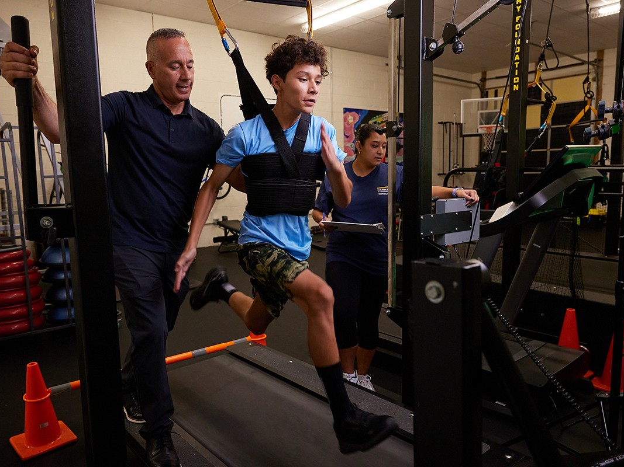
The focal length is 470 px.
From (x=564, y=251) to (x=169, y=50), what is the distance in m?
3.56

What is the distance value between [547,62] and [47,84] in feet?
34.6

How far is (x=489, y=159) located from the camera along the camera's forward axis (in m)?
3.72

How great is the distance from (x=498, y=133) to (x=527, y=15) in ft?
2.98

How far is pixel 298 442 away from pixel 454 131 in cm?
1074

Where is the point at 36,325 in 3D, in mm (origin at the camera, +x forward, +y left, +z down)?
(3962, 2341, 783)

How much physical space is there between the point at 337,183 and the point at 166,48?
3.07ft

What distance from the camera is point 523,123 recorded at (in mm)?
3324

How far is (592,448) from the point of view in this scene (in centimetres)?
234

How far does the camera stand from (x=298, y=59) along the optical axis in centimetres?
194

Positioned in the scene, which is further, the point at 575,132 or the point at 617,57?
the point at 575,132

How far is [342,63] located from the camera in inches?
372

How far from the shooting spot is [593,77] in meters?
10.2

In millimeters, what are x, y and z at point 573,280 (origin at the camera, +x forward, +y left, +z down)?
(3458, -1879, 339)

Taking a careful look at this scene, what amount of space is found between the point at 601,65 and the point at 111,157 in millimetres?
11082

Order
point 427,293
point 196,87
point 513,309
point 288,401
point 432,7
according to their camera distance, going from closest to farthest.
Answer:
1. point 427,293
2. point 432,7
3. point 288,401
4. point 513,309
5. point 196,87

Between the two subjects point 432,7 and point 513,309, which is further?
point 513,309

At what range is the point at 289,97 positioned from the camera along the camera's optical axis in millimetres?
1987

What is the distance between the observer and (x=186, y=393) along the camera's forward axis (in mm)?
2652

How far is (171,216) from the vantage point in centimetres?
212

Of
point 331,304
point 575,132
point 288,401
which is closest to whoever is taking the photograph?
point 331,304

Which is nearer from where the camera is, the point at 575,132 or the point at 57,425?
the point at 57,425

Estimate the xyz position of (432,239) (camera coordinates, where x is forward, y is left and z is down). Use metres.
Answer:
(2.22, -0.56, 0.03)
